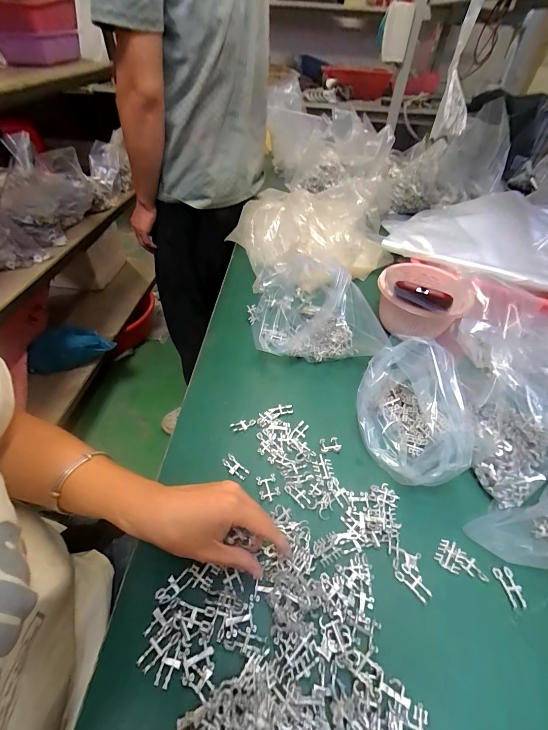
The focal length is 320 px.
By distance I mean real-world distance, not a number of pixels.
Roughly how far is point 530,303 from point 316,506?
47.4cm

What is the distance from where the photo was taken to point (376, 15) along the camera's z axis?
4.306 feet

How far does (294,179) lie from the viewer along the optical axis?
1.045 m

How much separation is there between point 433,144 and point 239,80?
0.490 metres

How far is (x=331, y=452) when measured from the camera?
1.316 ft

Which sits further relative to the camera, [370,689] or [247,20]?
[247,20]

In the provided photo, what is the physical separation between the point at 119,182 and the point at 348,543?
4.912 feet

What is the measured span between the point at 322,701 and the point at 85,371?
44.71 inches

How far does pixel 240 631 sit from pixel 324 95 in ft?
7.948

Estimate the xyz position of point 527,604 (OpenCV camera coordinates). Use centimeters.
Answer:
(24.2, 22.8, 30.4)

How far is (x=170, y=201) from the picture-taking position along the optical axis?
0.791 metres

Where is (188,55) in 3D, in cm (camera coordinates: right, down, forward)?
(-15.9, -57.7, 59.4)

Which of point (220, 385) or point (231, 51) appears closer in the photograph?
point (220, 385)

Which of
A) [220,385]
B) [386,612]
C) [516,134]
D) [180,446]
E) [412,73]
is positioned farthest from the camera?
[412,73]

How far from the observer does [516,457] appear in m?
0.395

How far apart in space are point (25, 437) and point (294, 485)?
283 mm

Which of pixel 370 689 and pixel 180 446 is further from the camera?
pixel 180 446

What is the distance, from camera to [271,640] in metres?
0.273

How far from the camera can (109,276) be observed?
4.798ft

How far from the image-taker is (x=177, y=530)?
0.262 m

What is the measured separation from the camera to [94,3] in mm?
497

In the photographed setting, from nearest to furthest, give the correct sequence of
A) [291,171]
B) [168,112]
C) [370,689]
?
[370,689] < [168,112] < [291,171]

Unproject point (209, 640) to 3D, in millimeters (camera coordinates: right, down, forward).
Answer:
(-55, 235, 271)
